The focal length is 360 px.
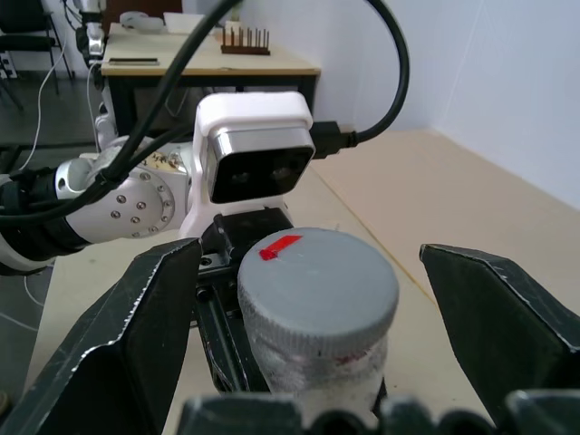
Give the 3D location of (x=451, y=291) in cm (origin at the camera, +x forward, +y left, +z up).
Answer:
(8.7, -4.1, -1.8)

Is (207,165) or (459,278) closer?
(459,278)

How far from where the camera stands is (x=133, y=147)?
14.7 cm

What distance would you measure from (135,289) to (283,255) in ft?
0.172

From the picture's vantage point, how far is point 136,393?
0.061 meters

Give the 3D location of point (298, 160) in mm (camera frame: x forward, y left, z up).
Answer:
(152, -6, 24)

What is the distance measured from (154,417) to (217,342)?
3.01 inches

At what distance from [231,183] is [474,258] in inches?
3.92

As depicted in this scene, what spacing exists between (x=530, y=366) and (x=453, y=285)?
1.01 inches

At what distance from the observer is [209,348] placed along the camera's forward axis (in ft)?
0.467

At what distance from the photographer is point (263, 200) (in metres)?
0.179

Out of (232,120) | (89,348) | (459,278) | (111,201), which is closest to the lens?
(89,348)

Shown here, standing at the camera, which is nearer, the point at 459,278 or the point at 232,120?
the point at 459,278

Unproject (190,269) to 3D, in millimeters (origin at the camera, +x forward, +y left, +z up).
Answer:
(90, 23, -13)

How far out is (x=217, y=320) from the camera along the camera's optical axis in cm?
14.7

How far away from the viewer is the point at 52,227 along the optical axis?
0.788 ft

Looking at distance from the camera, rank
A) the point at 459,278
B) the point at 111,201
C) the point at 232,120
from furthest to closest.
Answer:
the point at 111,201 → the point at 232,120 → the point at 459,278

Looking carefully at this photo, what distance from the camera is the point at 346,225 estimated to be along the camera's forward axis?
1.639 ft

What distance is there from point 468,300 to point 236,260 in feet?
0.327

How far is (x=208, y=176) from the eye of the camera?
15.0 centimetres

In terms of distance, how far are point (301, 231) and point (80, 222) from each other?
17.5 centimetres

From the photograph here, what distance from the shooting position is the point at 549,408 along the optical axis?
4.8 centimetres

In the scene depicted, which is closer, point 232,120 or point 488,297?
point 488,297
